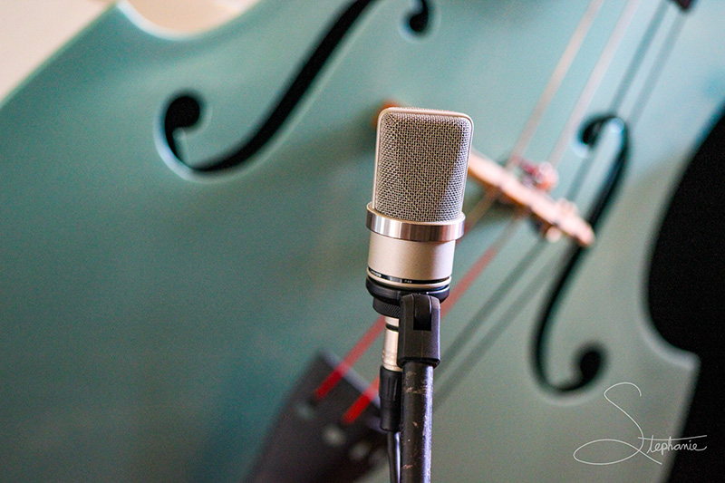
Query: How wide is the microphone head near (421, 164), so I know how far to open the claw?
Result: 52 mm.
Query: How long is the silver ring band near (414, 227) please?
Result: 55 mm.
